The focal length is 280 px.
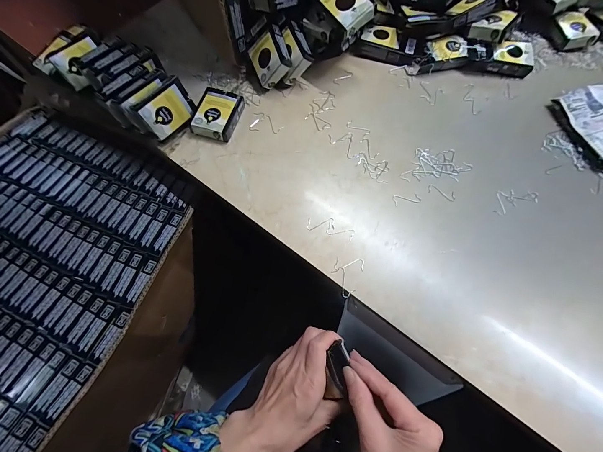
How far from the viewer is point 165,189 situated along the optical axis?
0.436 meters

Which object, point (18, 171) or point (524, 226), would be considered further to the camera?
point (18, 171)

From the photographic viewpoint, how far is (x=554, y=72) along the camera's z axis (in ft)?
1.514

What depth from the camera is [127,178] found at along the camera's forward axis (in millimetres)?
442

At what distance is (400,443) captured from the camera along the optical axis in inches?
8.78

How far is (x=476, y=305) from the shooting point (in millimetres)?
319

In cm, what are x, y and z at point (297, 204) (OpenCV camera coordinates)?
(-0.5, -2.8, 36.9)

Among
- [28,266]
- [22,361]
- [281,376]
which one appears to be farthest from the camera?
[28,266]

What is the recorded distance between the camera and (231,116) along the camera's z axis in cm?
40.0

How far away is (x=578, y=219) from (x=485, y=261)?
0.141 metres

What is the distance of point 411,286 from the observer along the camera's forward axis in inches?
12.92

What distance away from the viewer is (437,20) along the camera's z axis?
16.95 inches

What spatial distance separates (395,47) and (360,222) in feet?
0.986

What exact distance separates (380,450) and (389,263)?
183 mm

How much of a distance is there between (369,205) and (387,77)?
0.231 metres

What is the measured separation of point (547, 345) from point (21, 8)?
96.3 cm

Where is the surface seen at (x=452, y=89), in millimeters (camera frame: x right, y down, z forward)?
(234, -210, 443)

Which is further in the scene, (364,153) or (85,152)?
(85,152)

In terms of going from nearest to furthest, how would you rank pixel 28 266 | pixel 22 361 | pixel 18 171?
pixel 22 361 → pixel 28 266 → pixel 18 171

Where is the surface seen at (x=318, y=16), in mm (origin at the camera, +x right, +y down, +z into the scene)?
(23, -294, 404)

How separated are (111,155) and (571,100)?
2.328ft

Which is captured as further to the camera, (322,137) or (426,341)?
(322,137)

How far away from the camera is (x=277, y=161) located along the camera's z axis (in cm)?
39.3
